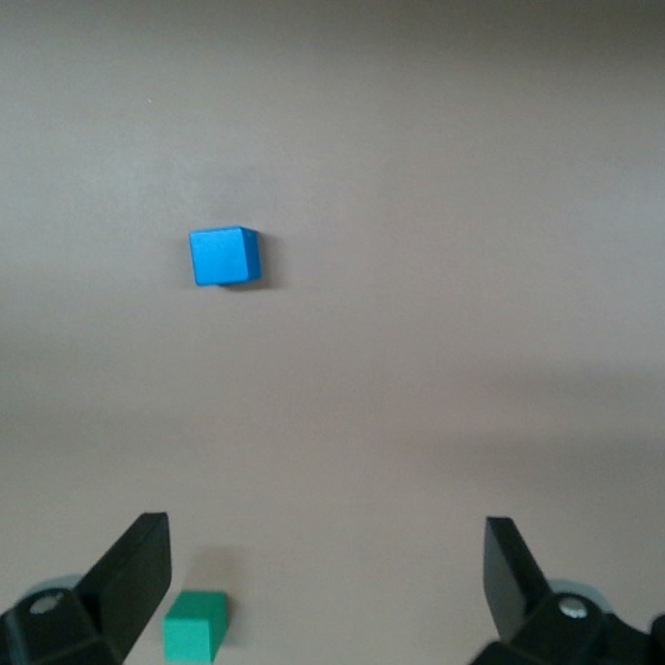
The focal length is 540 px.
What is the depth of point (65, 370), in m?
0.550
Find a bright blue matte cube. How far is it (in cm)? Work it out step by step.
Position in the image: (223, 252)
Endpoints: (222, 229), (228, 284)
Size in pixels = sqrt((228 - 222)**2 + (284 - 229)**2) = 55 px
Physical size ~ 4.9 cm
Distance = focal length * physical size / size in pixels = 540 * 4.9 / 55 = 48.1 cm
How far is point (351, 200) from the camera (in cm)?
51.4
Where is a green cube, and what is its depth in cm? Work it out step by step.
Position in the image: (196, 622)
Endpoints: (164, 626), (227, 626)
Size in pixels = 227 - 164 = 63 px
Physical size ~ 6.5 cm
Distance = focal length * physical size / size in pixels = 540 * 6.5 / 63 = 55.7 cm
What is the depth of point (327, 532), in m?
0.561
